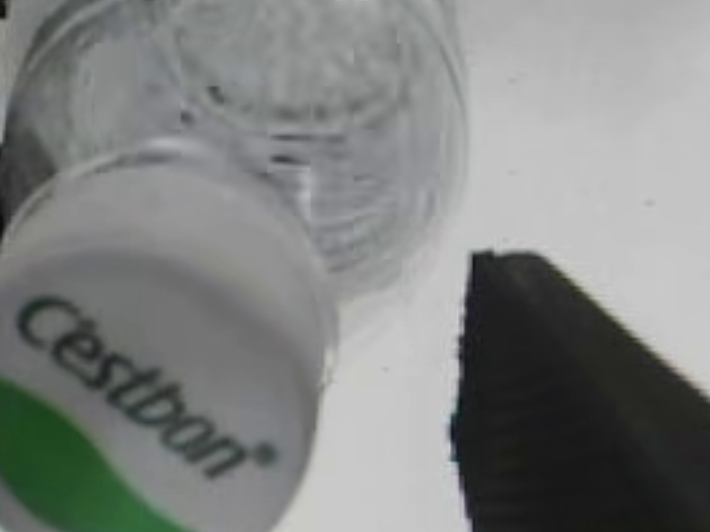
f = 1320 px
Report the depth value at the surface at (252, 514). Give it in cm. Just the number.
=> 10.2
is the camera less than 4 cm away from the cap near (133, 409)
Yes or no?
=> no
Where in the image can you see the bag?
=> not in this picture
